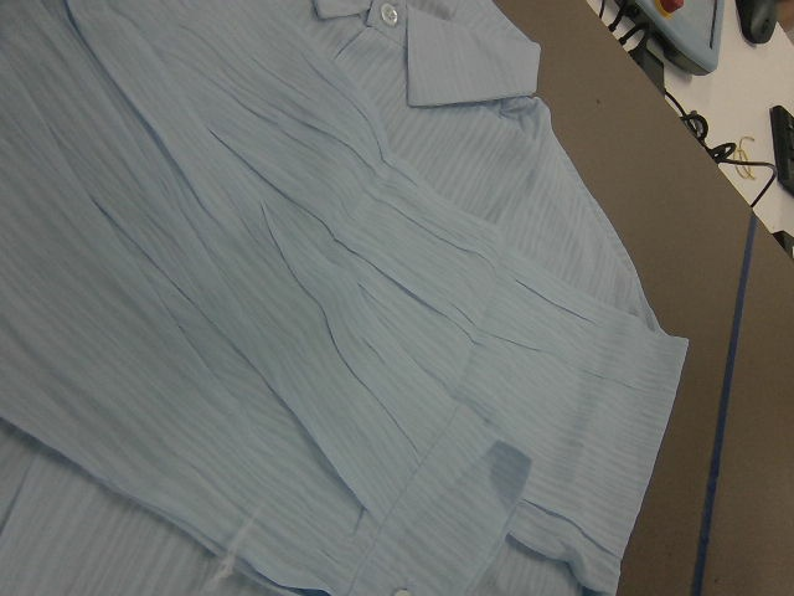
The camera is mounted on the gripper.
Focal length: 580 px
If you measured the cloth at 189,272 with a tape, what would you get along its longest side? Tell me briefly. The physical length of the cloth at 189,272 comes to roughly 13.8 inches.
